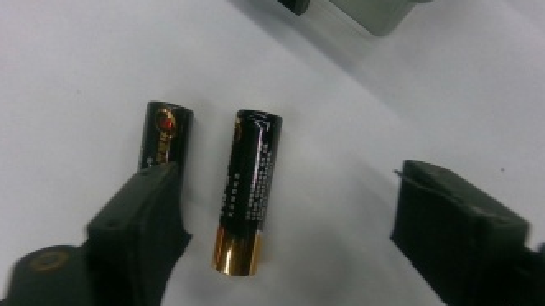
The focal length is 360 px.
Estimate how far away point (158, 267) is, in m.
0.078
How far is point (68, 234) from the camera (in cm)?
11.8
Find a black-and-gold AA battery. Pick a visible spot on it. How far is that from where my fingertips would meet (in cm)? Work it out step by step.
Where the fingertips would meet: pixel (290, 221), depth ≈ 11.2 cm
Black-and-gold AA battery: pixel (257, 124), depth ≈ 10.1 cm
Forward = object depth - fingertip depth = 10.1 - 11.2 = -1.1 cm
Right of the fingertips ≈ -1.0 cm
Down from the fingertips ≈ -2.8 cm
Straight-line distance = √(forward² + right² + down²) = √((-1.1)² + (-1.0)² + (-2.8)²) = 3.2 cm
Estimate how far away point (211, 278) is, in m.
0.118
